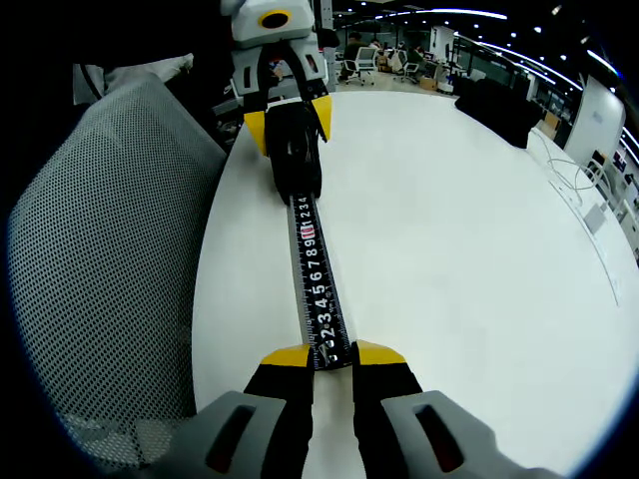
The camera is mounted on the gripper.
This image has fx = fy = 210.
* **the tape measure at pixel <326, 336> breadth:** 23 millimetres.
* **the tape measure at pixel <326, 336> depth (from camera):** 120 millimetres.
